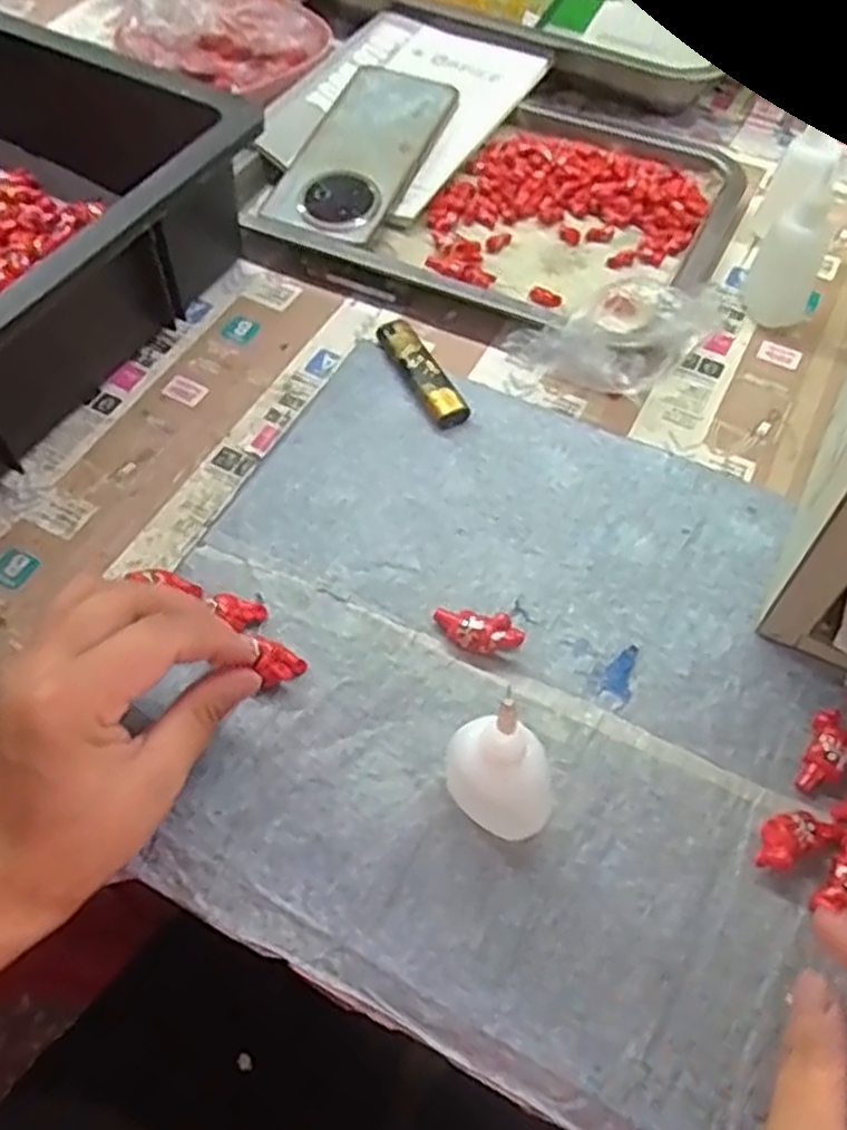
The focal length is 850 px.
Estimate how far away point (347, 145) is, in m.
0.56
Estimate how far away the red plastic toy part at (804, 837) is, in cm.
33.9
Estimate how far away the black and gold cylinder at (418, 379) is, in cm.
47.8
